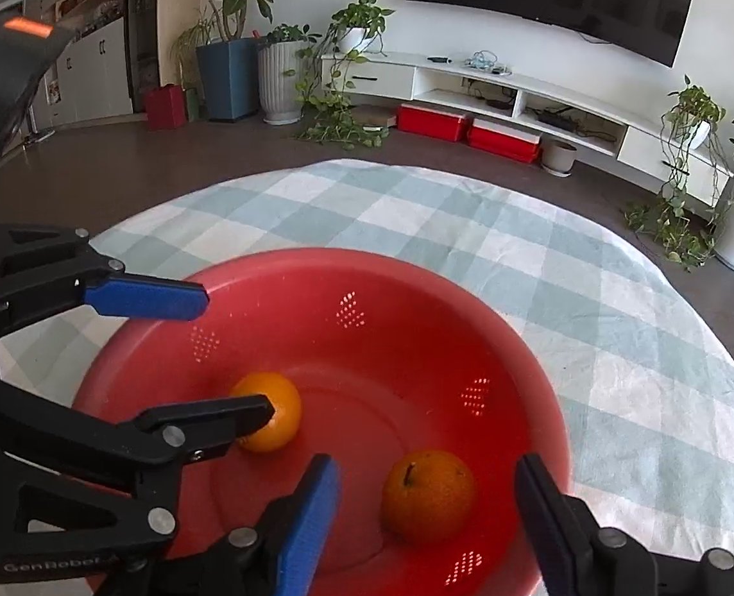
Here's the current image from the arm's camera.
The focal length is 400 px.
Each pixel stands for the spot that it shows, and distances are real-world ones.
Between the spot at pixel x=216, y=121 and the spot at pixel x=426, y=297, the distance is 105 inches.
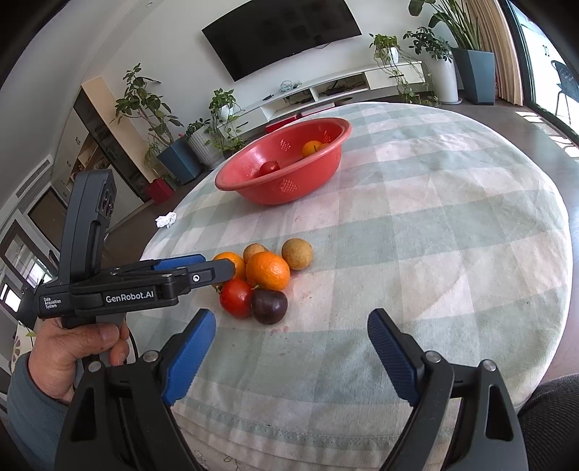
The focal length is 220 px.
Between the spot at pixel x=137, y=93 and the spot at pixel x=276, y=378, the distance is 125 inches.
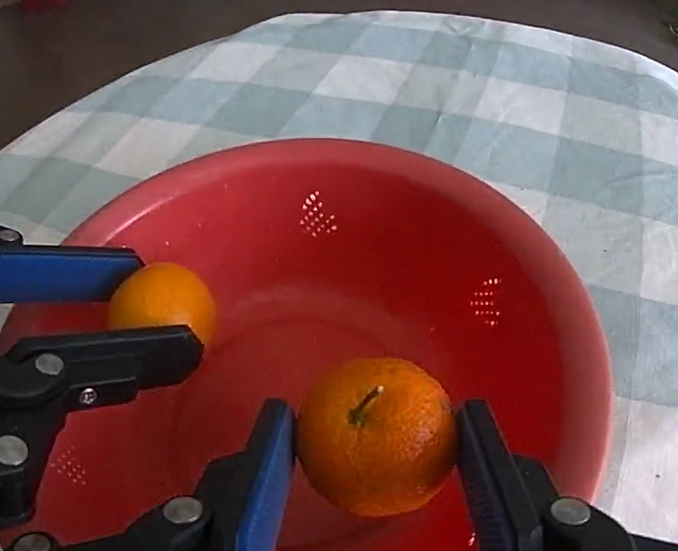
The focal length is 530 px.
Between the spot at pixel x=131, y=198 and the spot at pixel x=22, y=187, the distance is 7 inches.
